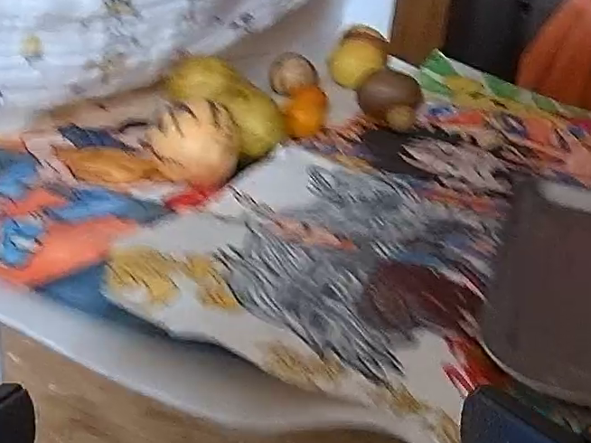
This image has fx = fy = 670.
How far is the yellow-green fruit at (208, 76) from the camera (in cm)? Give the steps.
Physical span ≈ 5.4 cm
Opposite edges: (167, 80), (240, 74)
Span in the image = √((240 − 167)² + (80 − 74)²) = 73 px
Depth = focal length × physical span ÷ span in the image = 670 × 5.4 ÷ 73 = 49.6 cm
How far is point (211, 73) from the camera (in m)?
0.484
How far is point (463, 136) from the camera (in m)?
0.602
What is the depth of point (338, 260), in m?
0.321
